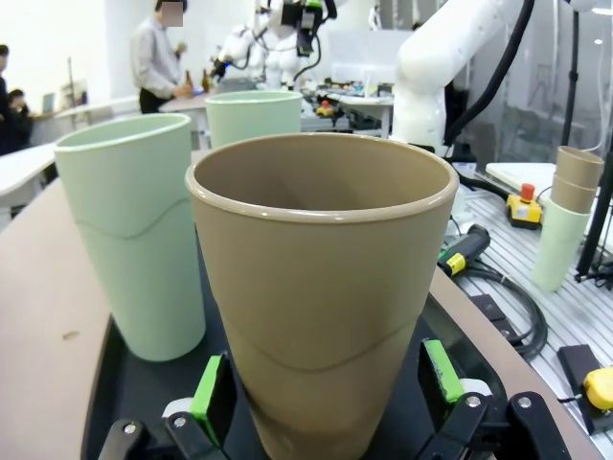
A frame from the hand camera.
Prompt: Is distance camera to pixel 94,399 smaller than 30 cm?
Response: yes

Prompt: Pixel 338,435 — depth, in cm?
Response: about 12.7 cm

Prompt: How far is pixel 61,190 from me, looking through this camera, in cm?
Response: about 56.8 cm

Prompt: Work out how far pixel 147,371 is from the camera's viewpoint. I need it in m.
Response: about 0.219 m

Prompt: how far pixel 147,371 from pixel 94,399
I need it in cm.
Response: about 4.8 cm

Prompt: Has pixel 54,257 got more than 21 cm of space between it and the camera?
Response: yes

